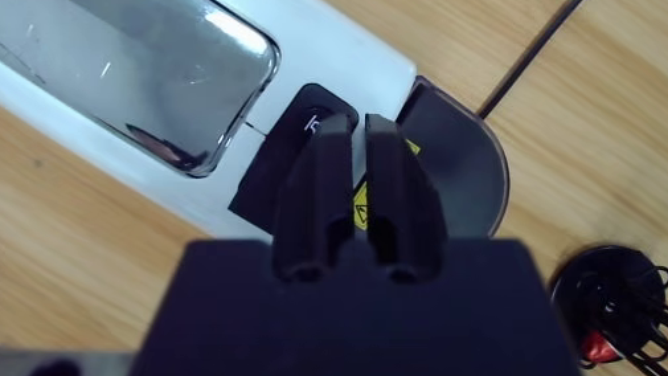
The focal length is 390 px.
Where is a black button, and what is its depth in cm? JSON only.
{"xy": [312, 105], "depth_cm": 11.9}
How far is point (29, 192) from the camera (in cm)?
33.2
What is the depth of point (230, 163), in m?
0.12
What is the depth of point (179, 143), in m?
0.12
